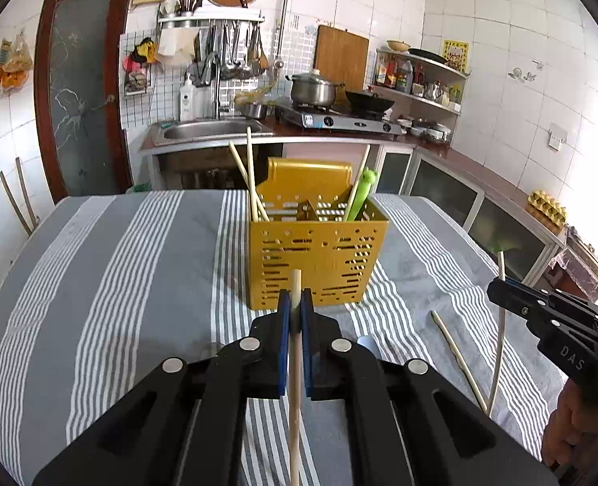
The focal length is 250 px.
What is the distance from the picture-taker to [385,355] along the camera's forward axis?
0.874 ft

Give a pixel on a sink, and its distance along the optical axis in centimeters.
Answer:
(211, 130), 103.0 centimeters

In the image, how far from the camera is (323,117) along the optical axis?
1.085m

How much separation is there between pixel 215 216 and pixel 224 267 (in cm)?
13.4

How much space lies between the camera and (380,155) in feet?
4.226

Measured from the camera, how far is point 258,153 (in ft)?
3.726

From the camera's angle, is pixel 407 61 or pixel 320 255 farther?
pixel 407 61

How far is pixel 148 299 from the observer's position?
0.275 meters

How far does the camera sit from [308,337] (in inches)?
3.39

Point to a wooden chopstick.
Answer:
(295,279)

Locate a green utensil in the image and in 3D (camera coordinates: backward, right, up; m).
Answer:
(360,195), at (-0.304, 0.078, 0.060)

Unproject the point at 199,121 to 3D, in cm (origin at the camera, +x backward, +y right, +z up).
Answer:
(-113.3, -53.2, 65.2)

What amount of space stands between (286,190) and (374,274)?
19.5 centimetres

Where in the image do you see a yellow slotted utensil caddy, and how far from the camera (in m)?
(318, 257), 0.266 m

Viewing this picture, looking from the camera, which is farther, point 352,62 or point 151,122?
point 352,62

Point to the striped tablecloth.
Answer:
(134, 286)

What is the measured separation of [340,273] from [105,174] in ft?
5.217

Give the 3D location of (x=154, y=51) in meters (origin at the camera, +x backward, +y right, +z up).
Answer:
(-0.775, -0.705, 0.938)

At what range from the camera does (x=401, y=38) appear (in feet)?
4.572

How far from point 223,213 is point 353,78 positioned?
5.297 feet

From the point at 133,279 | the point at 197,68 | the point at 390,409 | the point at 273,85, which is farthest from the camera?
the point at 273,85

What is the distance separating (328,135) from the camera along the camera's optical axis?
1.093m

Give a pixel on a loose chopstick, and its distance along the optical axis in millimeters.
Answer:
(458,357), 255 millimeters
